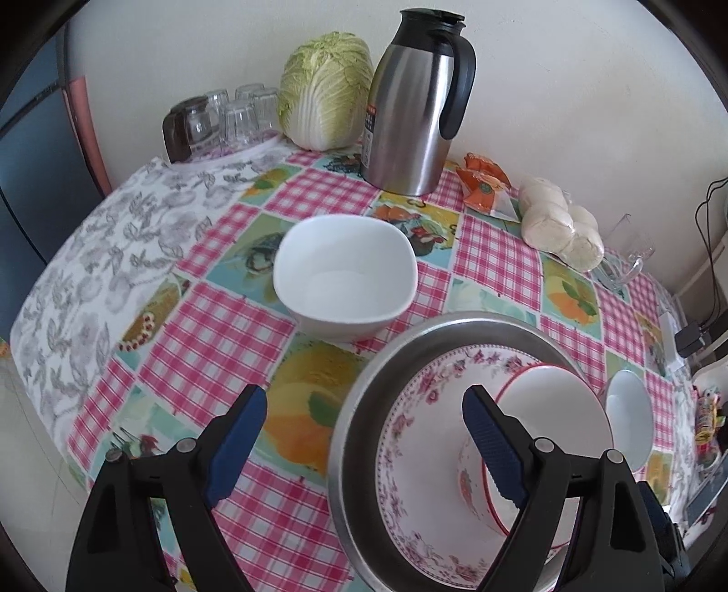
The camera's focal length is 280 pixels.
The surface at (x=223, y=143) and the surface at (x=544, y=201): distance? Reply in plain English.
Measured in 3D, the distance from the surface at (x=223, y=143) to the surface at (x=544, y=201) is 52.3 centimetres.
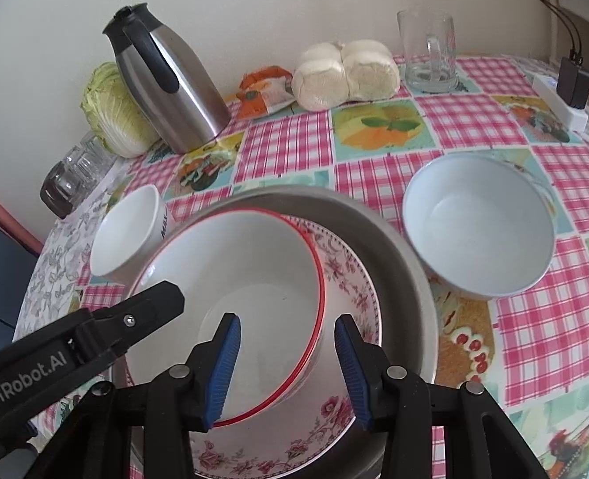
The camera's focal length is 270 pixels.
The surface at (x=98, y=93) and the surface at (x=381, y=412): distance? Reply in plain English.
Measured in 3D, the distance from the surface at (x=98, y=93) to the surface at (x=381, y=412) is 54.5 centimetres.
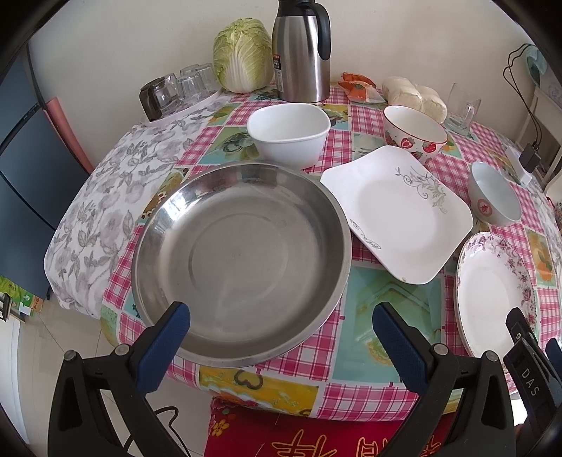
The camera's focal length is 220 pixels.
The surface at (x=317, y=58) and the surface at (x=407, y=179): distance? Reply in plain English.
Measured in 3D, the distance from the surface at (x=317, y=58) to the surface at (x=407, y=179) is 30.8 centimetres.
